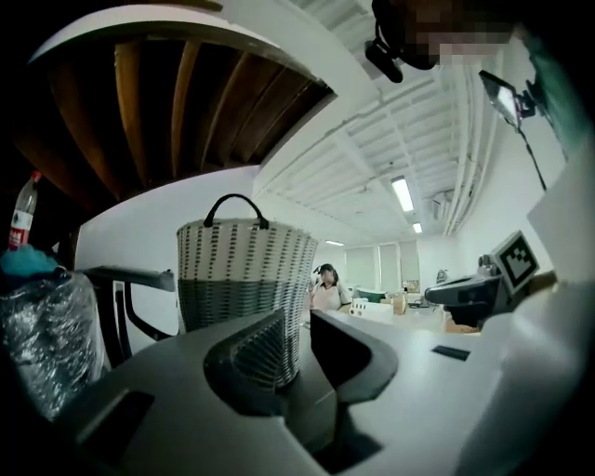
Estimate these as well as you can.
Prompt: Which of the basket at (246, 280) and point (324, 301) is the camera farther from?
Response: Point (324, 301).

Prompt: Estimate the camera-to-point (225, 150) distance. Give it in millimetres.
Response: 1164 mm.

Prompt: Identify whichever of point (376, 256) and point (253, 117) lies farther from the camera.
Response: Point (376, 256).

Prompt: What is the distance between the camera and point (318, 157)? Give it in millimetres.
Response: 1728 mm.

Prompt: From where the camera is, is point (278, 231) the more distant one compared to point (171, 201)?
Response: No.

